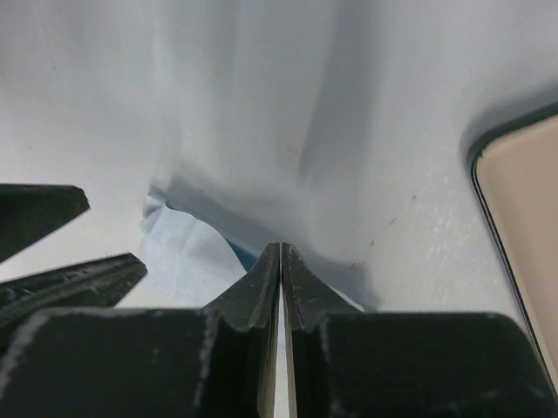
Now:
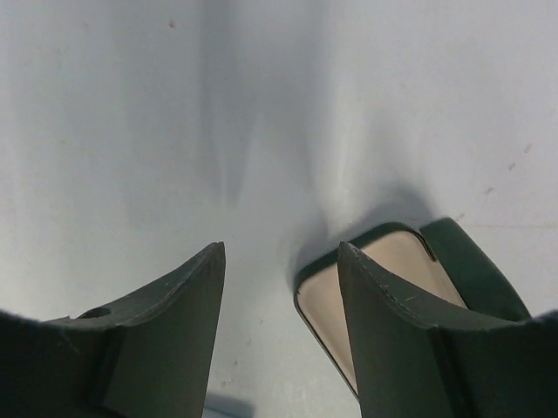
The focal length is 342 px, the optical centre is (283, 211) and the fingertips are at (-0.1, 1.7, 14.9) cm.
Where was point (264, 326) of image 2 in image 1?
[416, 203]
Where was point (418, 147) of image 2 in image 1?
out of view
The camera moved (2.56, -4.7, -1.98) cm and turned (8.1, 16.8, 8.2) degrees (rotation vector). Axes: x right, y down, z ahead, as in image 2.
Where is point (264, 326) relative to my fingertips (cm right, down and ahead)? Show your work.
Match in image 1: (416, 203)
Lens distortion: small
Corrected for the turn = (416, 203) rotated by (-8.1, -16.8, -8.2) degrees = (311, 240)
Shift in y = 240 - 326 = -86 px
Pixels from centre = 240 - 211 = 29 px
Depth = (focal length · move down - pixels from centre · move ahead) / shift = (342 · (-4.7) - 29 · (-1.98)) / (-86) = (-1607.4 - (-57.42)) / (-86) = -1549.98 / (-86) = 18.0 cm
Right of the camera = (x - centre x) · depth / focal length = (264 - 283) · 18.0 / 342 = -1.0 cm
Down from the camera = (y - centre y) · depth / focal length = (326 - 211) · 18.0 / 342 = 6.1 cm
Offset = (right, down, depth) - fingertips = (-1.0, 6.1, 18.0) - (-0.1, 1.7, 14.9) = (-0.9, 4.4, 3.1) cm
Between the fingers? no
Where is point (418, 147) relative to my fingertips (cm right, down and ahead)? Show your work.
Match in image 1: out of view, so can't triangulate
Depth by eye ≈ 16.2 cm
Right of the camera = (x - centre x) · depth / focal length = (418 - 283) · 16.2 / 342 = 6.4 cm
Down from the camera = (y - centre y) · depth / focal length = (147 - 211) · 16.2 / 342 = -3.0 cm
Offset = (right, down, depth) - fingertips = (6.4, -3.0, 16.2) - (-0.1, 1.7, 14.9) = (6.5, -4.7, 1.3) cm
Between the fingers? no
